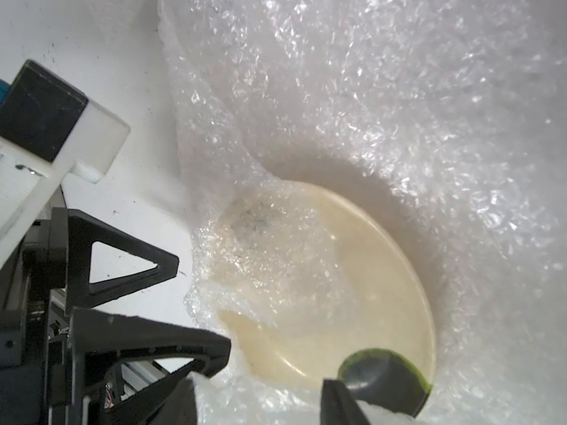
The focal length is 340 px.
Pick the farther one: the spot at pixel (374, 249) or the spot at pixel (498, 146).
the spot at pixel (374, 249)
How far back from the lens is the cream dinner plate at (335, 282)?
about 8.4 inches
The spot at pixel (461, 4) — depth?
about 5.8 inches
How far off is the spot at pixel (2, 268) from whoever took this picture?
about 5.2 inches
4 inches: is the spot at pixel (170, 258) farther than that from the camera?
yep
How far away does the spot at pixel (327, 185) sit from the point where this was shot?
about 7.8 inches
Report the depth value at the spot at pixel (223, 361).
about 6.6 inches
